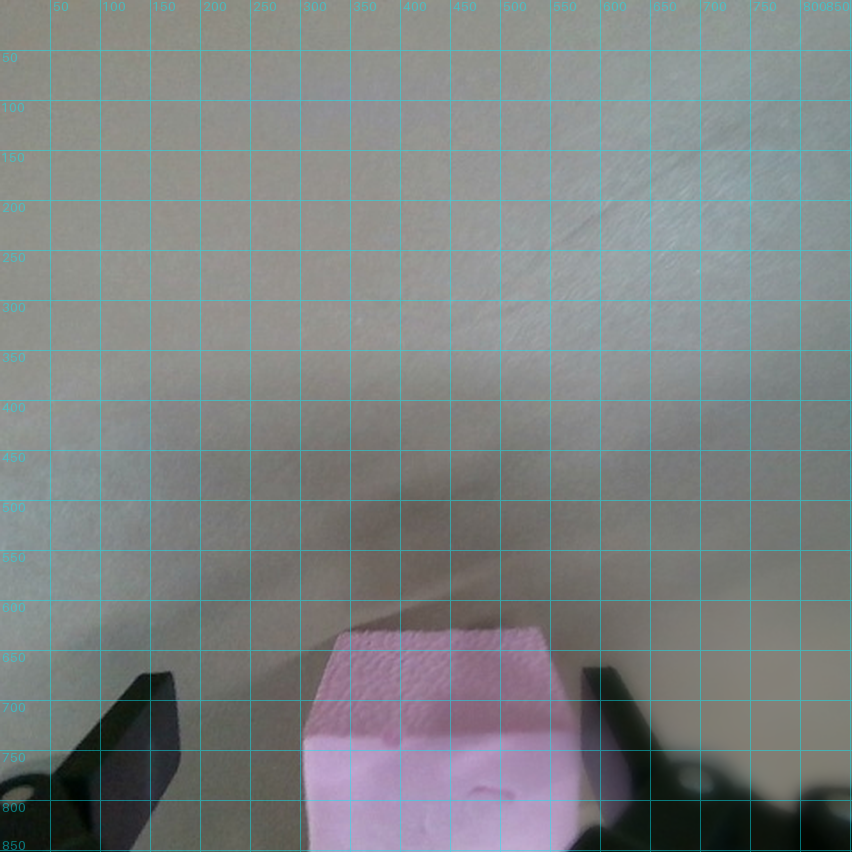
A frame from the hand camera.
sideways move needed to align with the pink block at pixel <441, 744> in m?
0.014 m right.

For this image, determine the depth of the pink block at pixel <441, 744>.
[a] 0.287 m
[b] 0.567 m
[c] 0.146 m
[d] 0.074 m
c

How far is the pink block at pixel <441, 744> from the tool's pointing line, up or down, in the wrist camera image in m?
0.005 m down.

